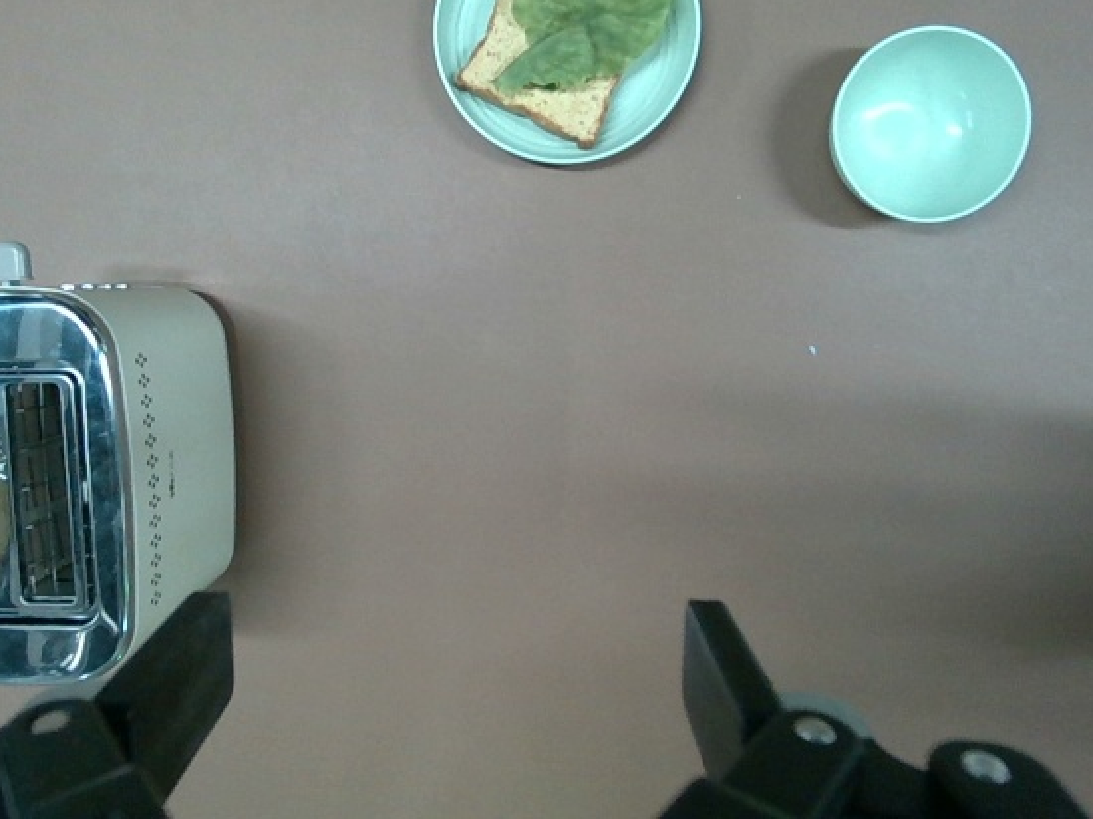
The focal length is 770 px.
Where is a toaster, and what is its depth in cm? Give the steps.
Pixel: (96, 386)
Endpoints: (48, 289), (78, 677)
Apparent span = √((78 − 48)² + (677 − 289)²) = 389 px
Physical span ≈ 25.2 cm
Depth = focal length × physical span ÷ apparent span = 770 × 25.2 ÷ 389 = 49.9 cm
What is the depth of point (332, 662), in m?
0.657
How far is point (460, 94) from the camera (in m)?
0.597
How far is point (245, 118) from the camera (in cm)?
62.3
